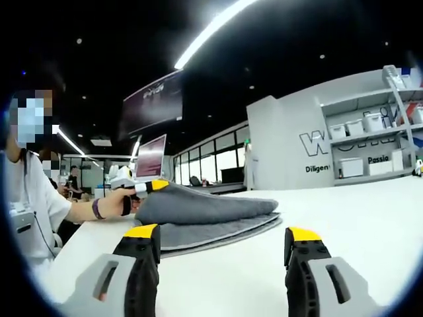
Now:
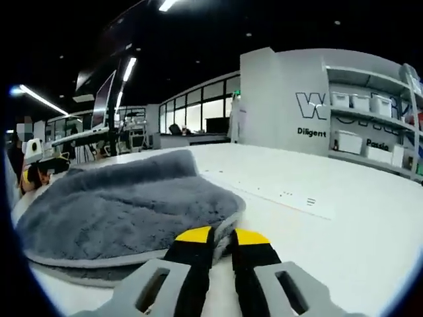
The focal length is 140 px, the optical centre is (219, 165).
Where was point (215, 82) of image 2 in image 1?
[225, 133]
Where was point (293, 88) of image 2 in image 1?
[296, 131]
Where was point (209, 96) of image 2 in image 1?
[222, 147]
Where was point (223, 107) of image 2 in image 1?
[236, 158]
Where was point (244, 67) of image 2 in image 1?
[252, 118]
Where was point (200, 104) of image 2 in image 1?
[214, 156]
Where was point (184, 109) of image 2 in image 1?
[199, 161]
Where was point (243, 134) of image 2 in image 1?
[258, 181]
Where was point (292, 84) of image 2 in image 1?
[294, 127]
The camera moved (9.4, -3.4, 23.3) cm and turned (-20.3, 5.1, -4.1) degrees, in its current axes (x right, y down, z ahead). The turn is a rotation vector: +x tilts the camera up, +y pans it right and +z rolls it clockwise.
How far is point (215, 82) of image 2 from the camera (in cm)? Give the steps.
Same point in image 1: (225, 133)
Lens distortion: too large to triangulate
Depth by eye ≈ 380.6 cm
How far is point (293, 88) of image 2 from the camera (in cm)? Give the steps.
Same point in image 1: (296, 131)
Lens distortion: too large to triangulate
Depth by eye ≈ 193.7 cm
